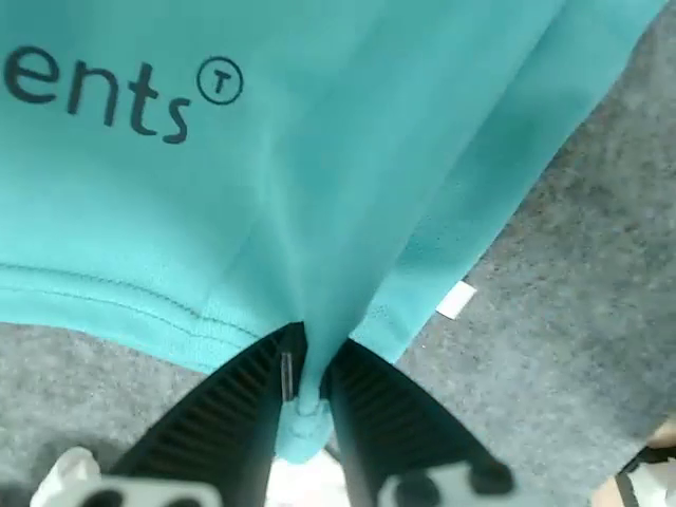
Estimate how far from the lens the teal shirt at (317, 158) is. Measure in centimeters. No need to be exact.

13 cm

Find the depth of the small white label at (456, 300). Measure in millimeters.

171 mm

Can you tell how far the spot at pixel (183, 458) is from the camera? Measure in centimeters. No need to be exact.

8 cm

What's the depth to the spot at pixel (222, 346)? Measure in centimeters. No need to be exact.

15 cm

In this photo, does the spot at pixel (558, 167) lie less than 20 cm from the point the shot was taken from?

Yep

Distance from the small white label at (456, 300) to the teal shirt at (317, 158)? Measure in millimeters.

76 mm

